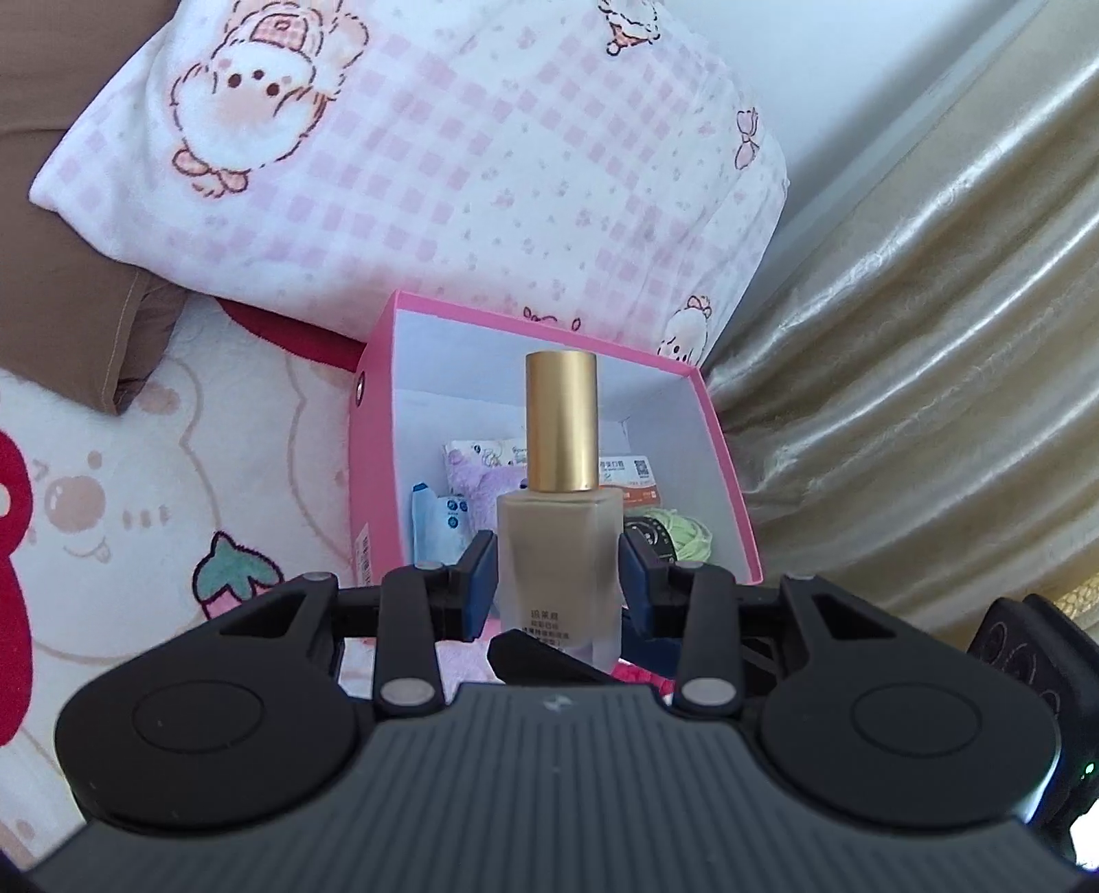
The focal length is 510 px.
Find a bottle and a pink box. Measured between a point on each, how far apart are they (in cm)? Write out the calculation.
Bottle: pixel (558, 590), depth ≈ 14.0 cm
Pink box: pixel (440, 373), depth ≈ 39.1 cm
Difference in the image plane ≈ 12.4 cm
Depth difference = 39.1 − 14.0 = 25.1 cm
Total distance = √(difference in the image plane² + depth difference²) = √(12.4² + 25.1²) = 28.0 cm
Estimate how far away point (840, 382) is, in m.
0.641
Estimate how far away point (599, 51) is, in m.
0.321
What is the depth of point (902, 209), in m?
0.512
